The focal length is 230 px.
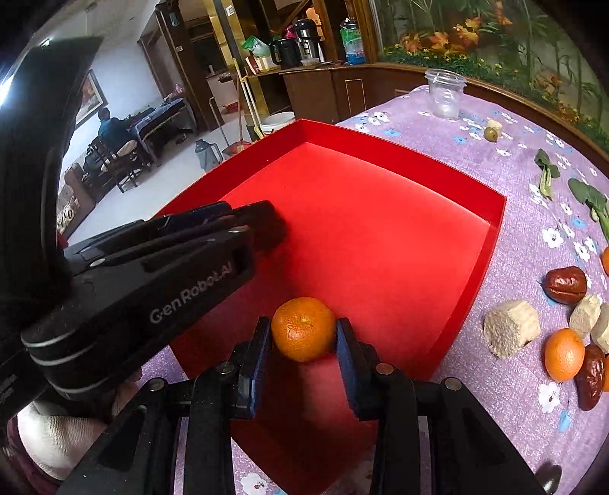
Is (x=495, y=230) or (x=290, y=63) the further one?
(x=290, y=63)

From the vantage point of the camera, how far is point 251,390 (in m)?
0.070

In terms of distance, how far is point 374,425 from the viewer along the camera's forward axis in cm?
9.6

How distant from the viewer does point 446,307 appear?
12.5 cm

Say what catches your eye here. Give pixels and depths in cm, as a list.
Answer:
- red tray (380, 213): 17.8 cm

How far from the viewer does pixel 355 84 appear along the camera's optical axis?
1.050 meters

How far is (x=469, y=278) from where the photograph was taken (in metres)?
0.132

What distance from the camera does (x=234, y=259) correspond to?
0.068 metres

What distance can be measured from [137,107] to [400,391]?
198.90 inches

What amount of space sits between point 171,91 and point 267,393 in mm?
4959

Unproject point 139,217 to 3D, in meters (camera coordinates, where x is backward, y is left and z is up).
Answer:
(-1.896, 1.596, 0.452)

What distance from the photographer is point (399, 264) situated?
0.149 m

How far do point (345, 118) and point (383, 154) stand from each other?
4.407 ft

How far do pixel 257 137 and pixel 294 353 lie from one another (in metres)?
2.197

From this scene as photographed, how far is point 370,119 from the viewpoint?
11.60 inches

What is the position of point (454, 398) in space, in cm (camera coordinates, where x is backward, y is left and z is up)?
(-5.6, -5.1, -4.5)

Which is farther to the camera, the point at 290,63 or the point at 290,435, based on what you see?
the point at 290,63

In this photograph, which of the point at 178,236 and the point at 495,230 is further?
the point at 495,230
